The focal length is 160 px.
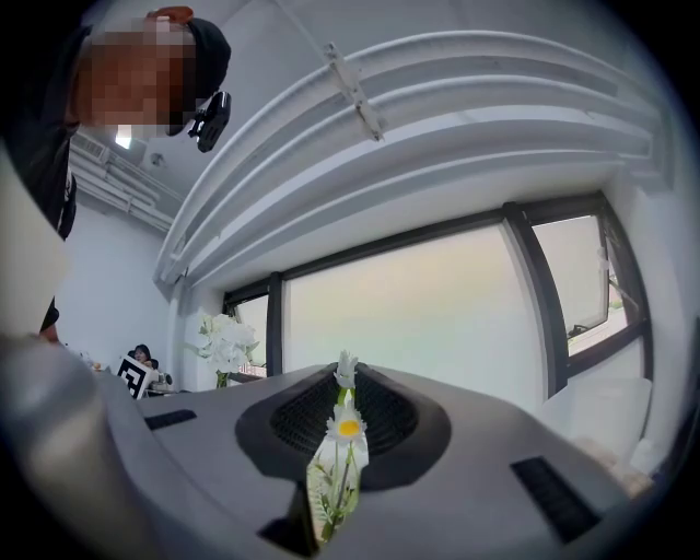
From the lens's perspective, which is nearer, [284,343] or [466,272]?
[466,272]

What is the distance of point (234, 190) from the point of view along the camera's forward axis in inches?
28.52

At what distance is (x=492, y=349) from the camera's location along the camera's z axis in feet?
1.945

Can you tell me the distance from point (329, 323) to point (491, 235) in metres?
1.080

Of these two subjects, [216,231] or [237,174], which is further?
[216,231]

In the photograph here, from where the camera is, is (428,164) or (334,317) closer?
(428,164)

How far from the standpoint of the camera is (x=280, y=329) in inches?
45.25

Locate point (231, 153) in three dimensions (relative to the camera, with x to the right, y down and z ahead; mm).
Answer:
(-525, -553, 525)

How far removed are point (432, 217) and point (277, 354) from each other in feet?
4.321

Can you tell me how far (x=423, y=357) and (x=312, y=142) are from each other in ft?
3.633

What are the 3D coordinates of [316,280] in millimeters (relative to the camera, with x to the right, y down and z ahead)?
(-246, 8, 1168)

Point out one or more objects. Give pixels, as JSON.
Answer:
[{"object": "daisy", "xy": [347, 430]}]

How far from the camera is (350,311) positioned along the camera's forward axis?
0.989 meters

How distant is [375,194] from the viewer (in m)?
0.730

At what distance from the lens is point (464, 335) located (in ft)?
2.229

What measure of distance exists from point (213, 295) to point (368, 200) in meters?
1.792

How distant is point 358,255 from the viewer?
1.024 meters

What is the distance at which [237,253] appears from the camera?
1.154 m
